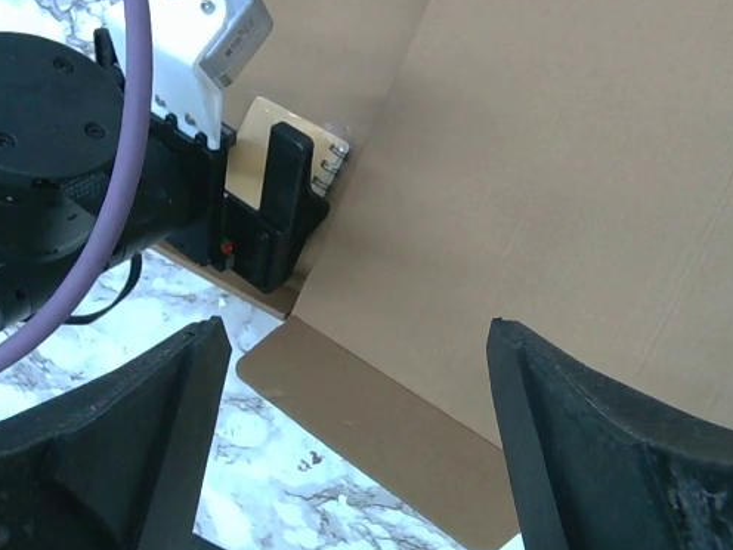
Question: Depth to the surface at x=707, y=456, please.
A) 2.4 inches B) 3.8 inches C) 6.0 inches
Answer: A

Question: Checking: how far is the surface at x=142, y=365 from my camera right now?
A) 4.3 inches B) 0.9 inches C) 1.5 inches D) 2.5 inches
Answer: A

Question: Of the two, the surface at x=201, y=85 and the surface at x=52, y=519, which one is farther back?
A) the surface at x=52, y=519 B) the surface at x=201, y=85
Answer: B

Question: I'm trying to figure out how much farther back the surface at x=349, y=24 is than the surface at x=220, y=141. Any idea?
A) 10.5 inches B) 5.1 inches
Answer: B

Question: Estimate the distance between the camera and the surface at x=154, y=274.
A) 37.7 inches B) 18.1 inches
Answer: B

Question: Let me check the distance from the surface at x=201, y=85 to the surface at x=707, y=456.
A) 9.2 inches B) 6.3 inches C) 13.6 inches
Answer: A

